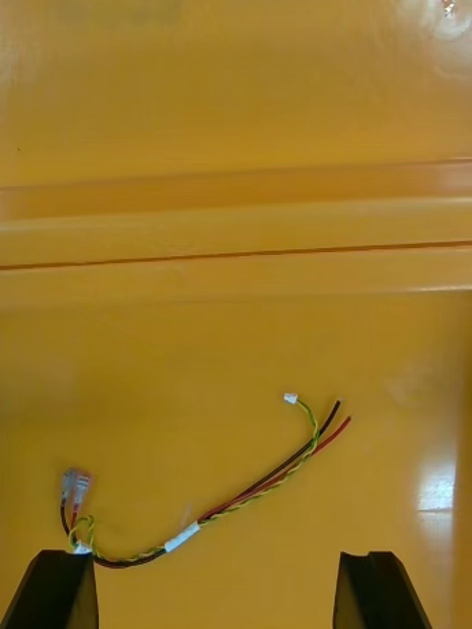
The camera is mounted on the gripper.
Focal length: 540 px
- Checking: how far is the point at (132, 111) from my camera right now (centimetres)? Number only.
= 21.7
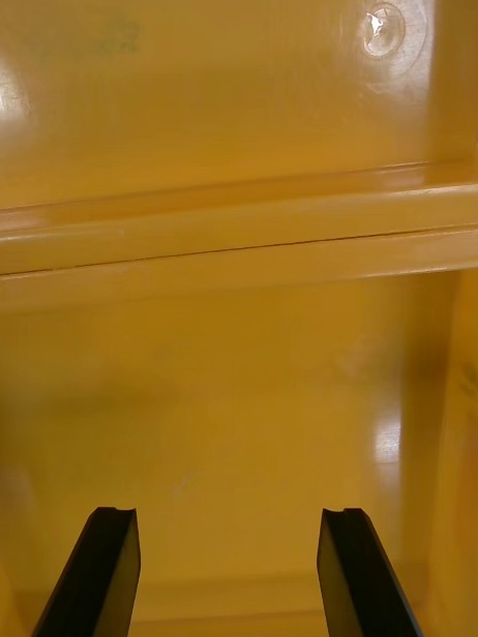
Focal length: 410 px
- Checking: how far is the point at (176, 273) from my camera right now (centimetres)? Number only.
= 14.6
